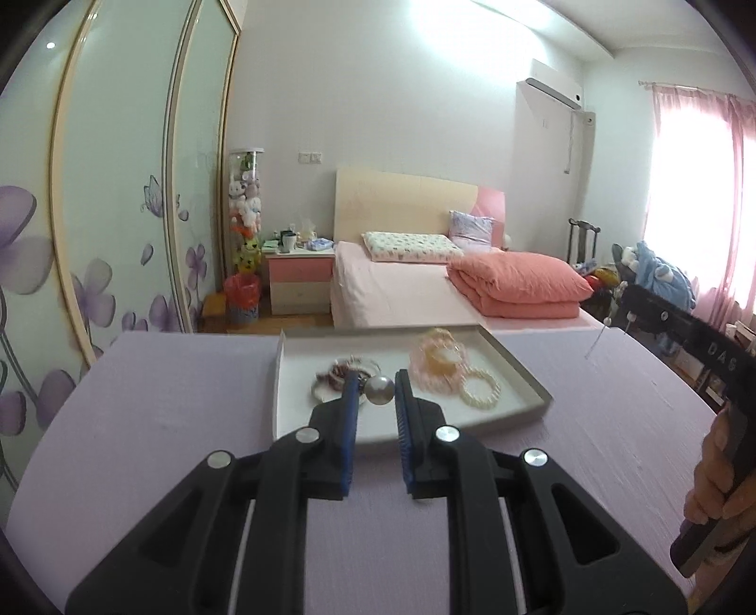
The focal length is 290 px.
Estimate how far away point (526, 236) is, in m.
2.601
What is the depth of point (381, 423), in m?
0.311
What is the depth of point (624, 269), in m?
1.580
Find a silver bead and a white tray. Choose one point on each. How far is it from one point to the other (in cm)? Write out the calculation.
Silver bead: at (379, 389), depth ≈ 12.0 cm
White tray: at (525, 374), depth ≈ 36.0 cm
Offset across the image ≈ 21.3 cm
Depth offset = 36.0 - 12.0 = 24.0 cm
Distance = √(offset across the image² + depth offset²) = √(21.3² + 24.0²) = 32.1 cm
